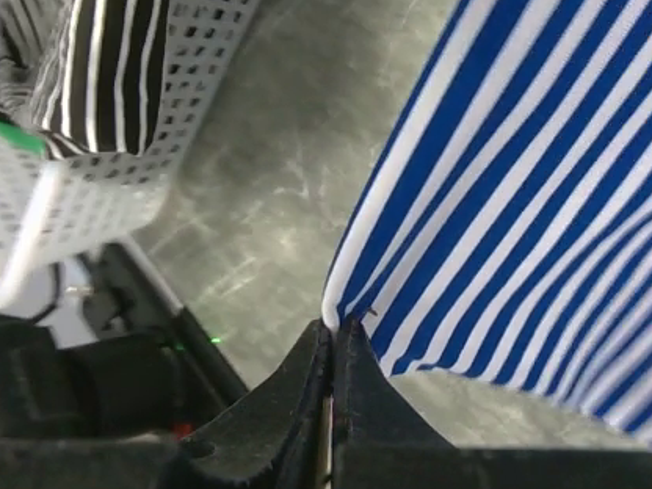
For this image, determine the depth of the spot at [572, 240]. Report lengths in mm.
Roughly 215 millimetres from the viewpoint.

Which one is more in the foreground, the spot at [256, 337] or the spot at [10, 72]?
Pretty sure it's the spot at [256, 337].

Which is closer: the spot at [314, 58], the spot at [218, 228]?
The spot at [314, 58], I think.

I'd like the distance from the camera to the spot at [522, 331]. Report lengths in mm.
231 millimetres or so.

